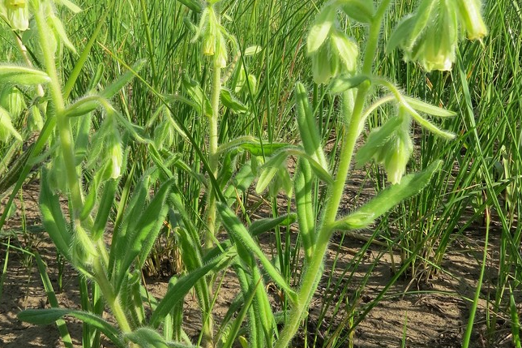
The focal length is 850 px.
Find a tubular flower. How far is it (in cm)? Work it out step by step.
Pixel: (334, 57)
Opposite edges: (315, 83), (348, 36)
Size in pixels = √((348 − 315)² + (83 − 36)²) = 57 px
True size ≈ 1.8 cm
Depth = focal length × true size ÷ size in pixels = 850 × 1.8 ÷ 57 = 26.8 cm
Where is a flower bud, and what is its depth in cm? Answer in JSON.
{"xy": [436, 33], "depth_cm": 24.7}
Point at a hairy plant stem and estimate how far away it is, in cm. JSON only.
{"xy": [215, 139], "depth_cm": 35.5}
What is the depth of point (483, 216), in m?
0.438
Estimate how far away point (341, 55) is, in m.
0.270
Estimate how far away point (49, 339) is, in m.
0.380
